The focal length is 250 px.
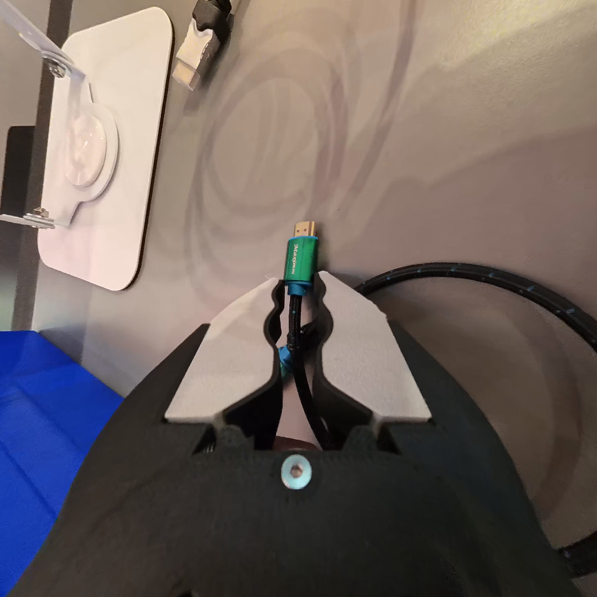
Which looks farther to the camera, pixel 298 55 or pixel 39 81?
pixel 39 81

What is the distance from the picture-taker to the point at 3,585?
8.9 centimetres

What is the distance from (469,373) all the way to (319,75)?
179mm

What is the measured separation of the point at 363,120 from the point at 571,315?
0.426 ft

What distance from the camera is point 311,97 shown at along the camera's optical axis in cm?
14.6

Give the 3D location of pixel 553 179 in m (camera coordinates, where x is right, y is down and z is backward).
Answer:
(0.105, -0.049, -0.103)

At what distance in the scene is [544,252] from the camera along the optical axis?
0.10m

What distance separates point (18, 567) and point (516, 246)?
0.23m

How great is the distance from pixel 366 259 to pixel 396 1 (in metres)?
0.13

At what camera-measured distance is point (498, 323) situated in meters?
0.11

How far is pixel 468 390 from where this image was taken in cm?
11.6

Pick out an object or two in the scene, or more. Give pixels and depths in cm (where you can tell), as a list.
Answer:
- braided HDMI cable [294,318]
- grey table [420,161]: 12.3 cm

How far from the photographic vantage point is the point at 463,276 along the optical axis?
0.370 ft

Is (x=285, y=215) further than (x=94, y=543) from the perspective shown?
Yes

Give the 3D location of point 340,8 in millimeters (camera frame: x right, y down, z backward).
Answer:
(23, -160, -139)

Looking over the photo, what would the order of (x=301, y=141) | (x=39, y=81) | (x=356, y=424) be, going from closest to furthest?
(x=356, y=424) < (x=301, y=141) < (x=39, y=81)

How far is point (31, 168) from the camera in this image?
11.24 inches

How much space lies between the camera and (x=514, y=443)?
0.11 m
